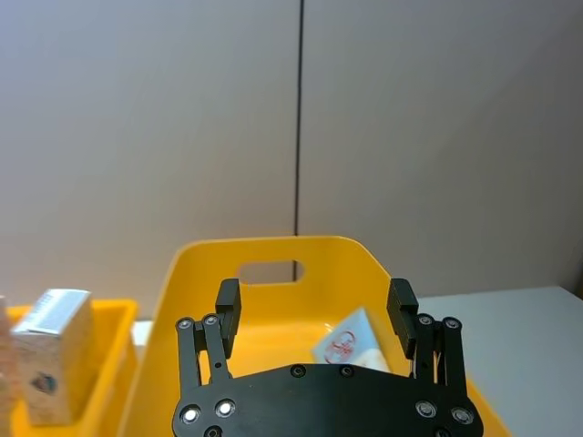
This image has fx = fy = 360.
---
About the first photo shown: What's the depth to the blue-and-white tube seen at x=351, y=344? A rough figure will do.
36cm
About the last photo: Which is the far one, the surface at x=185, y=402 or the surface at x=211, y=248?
The surface at x=211, y=248
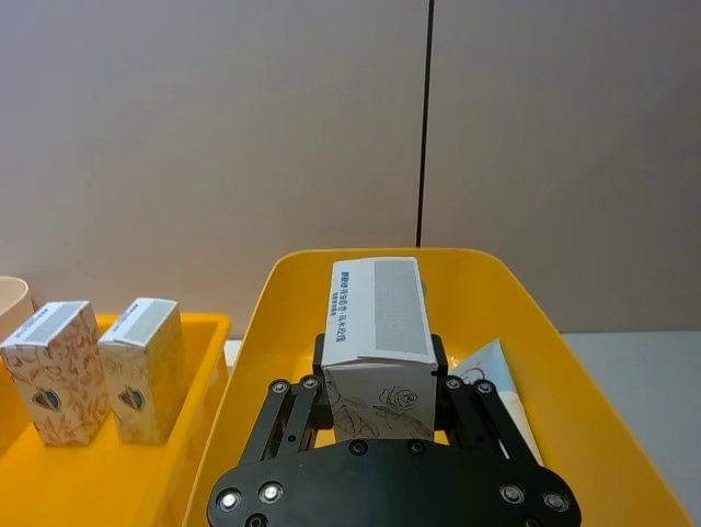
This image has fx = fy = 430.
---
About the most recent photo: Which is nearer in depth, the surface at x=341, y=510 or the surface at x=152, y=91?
The surface at x=341, y=510
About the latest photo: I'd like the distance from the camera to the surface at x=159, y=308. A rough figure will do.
34cm
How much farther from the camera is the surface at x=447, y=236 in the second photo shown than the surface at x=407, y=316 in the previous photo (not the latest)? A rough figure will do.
28cm
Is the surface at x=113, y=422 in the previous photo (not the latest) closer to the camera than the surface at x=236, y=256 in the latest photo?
Yes
